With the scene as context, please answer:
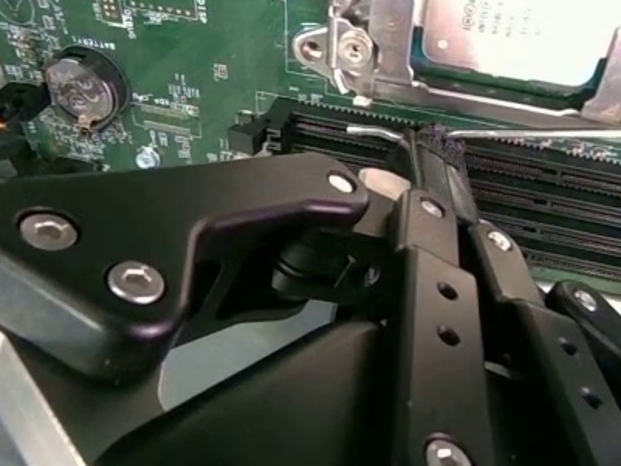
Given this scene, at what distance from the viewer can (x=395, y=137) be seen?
157mm

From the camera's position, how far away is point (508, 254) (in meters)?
0.120

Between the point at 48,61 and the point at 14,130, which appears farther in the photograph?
the point at 14,130

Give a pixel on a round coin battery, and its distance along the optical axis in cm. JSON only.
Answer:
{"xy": [82, 89], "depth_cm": 17.7}

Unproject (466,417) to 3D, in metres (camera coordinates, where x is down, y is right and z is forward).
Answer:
(0.022, 0.018, 0.071)

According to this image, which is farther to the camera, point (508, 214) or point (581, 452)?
point (508, 214)

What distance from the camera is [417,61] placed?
5.50 inches

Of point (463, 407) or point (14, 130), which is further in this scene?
point (14, 130)

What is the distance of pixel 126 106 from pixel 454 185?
0.103m

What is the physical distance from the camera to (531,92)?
139 mm

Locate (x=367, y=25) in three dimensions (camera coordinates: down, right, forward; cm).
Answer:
(-4.8, 1.3, 13.8)

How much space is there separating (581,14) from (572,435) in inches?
3.40

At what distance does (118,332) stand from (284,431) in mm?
21

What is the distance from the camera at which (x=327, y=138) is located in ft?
0.538

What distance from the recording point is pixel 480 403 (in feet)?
0.242

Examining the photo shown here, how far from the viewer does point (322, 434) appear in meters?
0.071

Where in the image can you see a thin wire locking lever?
(566,133)

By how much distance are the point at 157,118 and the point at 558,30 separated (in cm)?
11.5

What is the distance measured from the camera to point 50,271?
0.073 metres
